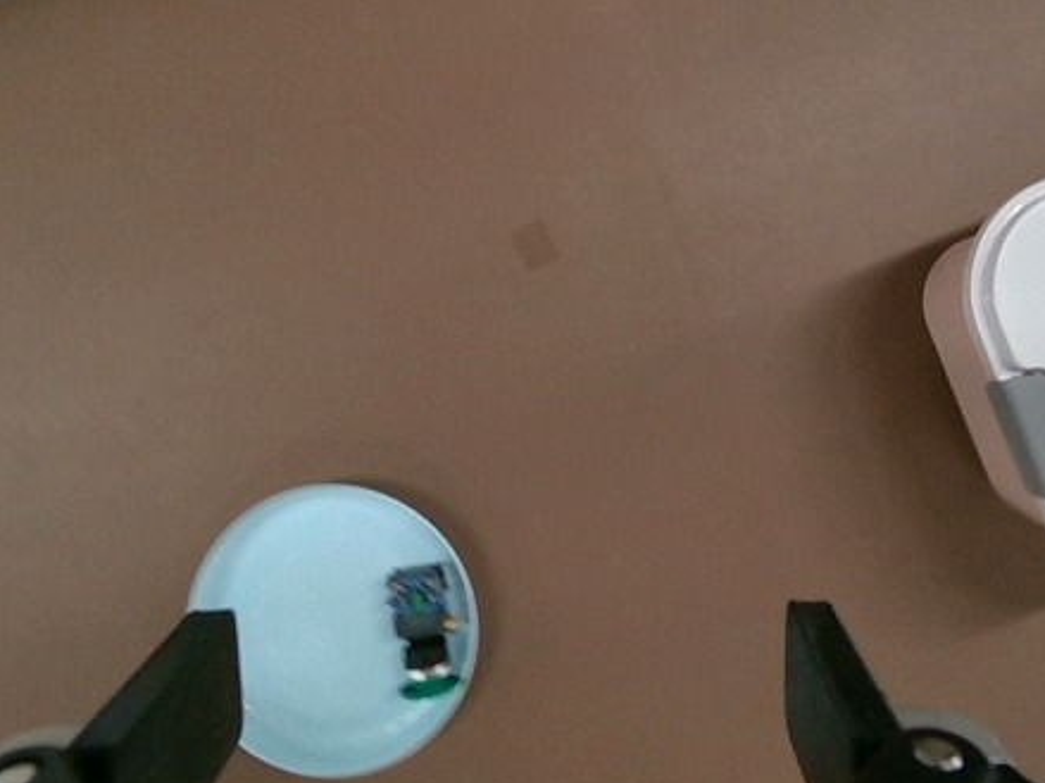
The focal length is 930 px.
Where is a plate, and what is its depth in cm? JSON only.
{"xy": [301, 569], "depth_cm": 60.5}
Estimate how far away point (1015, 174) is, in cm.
63.2
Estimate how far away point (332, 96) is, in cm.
62.6
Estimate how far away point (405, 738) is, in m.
0.588
